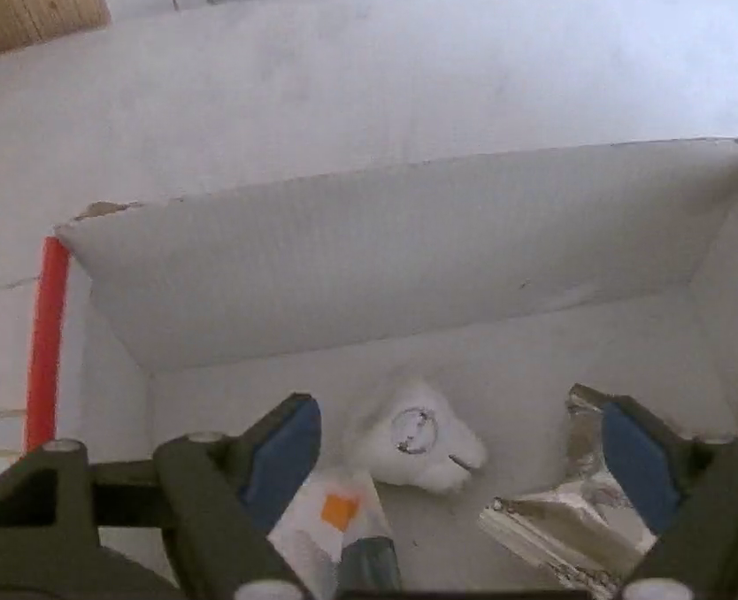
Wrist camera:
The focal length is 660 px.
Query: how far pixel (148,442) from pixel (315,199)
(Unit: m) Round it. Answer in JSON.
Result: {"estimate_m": 0.14}
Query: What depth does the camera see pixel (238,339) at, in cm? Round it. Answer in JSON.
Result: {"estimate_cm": 29}
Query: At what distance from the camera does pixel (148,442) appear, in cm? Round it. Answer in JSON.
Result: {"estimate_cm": 28}
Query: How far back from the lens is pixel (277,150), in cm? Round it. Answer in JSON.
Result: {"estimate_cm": 38}
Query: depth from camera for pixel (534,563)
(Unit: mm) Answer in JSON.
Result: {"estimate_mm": 223}
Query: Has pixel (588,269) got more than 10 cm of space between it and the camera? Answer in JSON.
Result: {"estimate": true}
